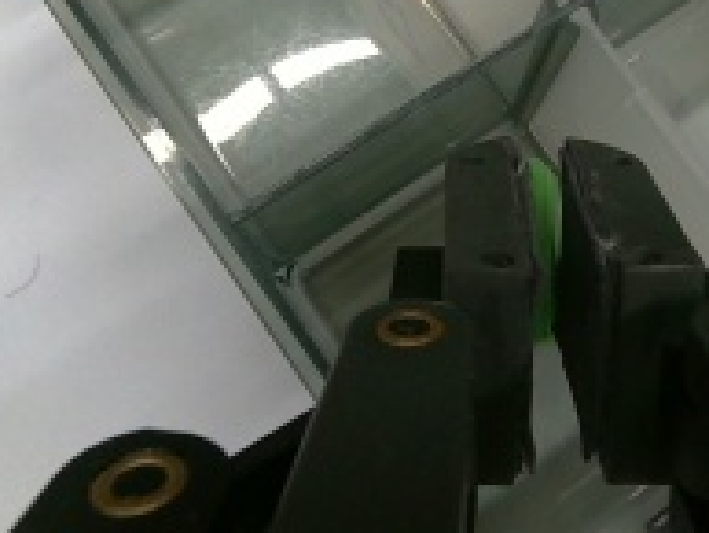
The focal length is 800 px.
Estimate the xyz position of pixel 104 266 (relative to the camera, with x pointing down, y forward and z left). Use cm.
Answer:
(0.0, 13.1, 3.8)

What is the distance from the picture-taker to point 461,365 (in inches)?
2.70

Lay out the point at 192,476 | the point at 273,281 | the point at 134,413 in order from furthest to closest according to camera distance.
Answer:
the point at 134,413 > the point at 273,281 > the point at 192,476

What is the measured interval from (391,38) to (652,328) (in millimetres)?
76

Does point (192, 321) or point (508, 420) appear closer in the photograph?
point (508, 420)

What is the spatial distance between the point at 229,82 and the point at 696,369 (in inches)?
3.57

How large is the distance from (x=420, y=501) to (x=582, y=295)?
0.121ft

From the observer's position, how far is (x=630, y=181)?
0.086 m

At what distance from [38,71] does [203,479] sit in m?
0.094

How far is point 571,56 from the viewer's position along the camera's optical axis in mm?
98

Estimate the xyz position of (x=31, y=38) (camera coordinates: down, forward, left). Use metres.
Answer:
(-0.037, 0.137, 0.052)

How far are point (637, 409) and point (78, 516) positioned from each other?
5.1cm

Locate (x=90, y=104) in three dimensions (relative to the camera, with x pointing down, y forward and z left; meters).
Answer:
(-0.026, 0.135, 0.042)

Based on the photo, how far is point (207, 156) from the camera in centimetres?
13.2

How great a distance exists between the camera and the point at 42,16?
5.41 inches

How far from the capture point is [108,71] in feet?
0.306

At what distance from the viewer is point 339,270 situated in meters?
0.127

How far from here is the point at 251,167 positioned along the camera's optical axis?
0.131m

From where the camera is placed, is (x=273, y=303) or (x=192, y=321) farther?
(x=192, y=321)

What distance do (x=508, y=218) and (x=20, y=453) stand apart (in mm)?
84

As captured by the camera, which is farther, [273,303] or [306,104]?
[306,104]

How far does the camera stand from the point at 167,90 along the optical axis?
0.438ft

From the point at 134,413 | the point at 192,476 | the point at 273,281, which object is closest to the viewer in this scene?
the point at 192,476
